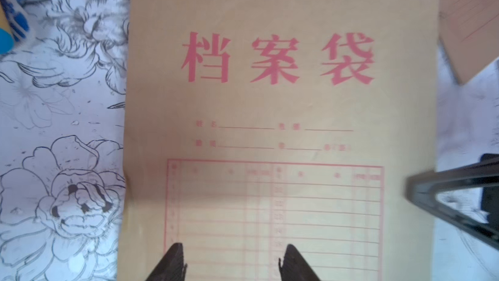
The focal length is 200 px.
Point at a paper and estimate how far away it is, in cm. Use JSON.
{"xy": [281, 101], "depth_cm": 15.6}
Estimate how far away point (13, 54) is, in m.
0.16
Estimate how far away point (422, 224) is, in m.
0.18
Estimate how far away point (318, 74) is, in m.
0.16
